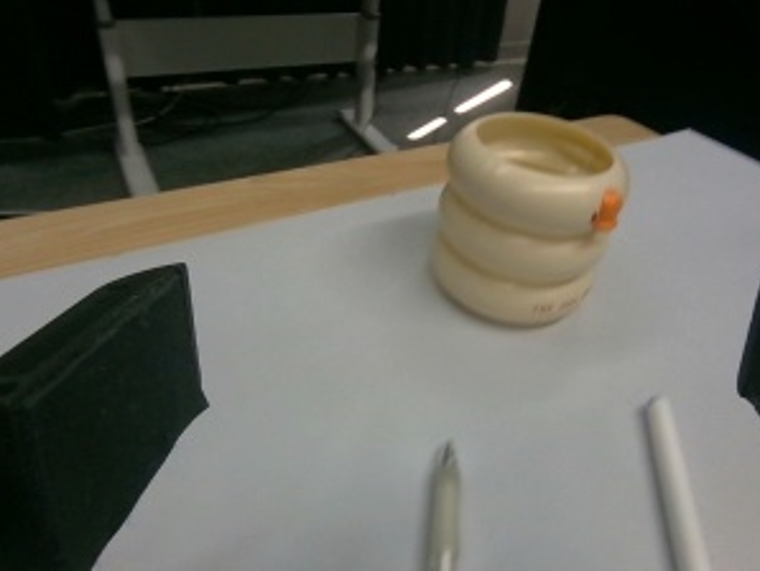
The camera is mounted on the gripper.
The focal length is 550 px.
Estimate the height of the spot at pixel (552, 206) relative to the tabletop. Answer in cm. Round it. It's 9 centimeters up.
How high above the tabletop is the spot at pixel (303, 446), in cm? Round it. Its height is 0 centimeters.
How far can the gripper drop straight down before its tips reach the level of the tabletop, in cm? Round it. The tips are 15 centimeters up.
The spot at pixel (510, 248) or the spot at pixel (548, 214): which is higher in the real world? The spot at pixel (548, 214) is higher.
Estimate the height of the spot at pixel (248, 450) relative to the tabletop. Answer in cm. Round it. It's 0 centimeters up.
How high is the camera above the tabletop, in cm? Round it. The camera is at 22 centimeters.
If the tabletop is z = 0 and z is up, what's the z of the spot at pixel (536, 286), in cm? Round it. It's 3 centimeters up.
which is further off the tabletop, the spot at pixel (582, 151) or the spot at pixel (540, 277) The spot at pixel (582, 151) is higher.
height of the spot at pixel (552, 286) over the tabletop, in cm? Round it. Its height is 3 centimeters.
